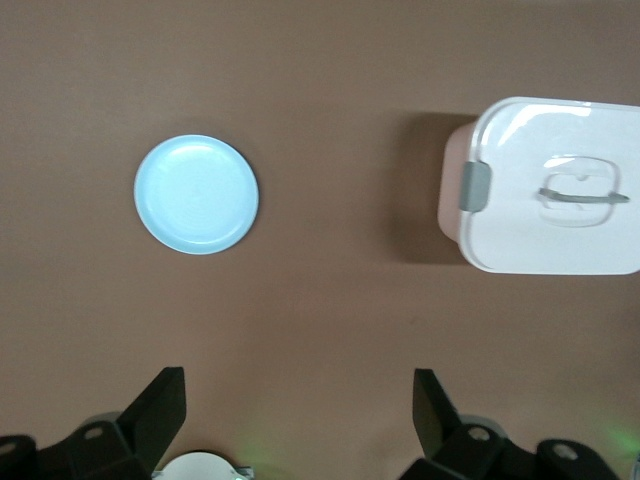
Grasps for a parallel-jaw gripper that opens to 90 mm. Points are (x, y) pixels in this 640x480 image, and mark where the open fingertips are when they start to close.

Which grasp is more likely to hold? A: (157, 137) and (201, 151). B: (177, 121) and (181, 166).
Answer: B

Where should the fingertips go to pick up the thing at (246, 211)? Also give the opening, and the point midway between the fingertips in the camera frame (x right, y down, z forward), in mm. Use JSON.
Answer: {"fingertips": [[219, 224], [230, 254]], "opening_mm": 54, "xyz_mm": [-160, -7, 635]}

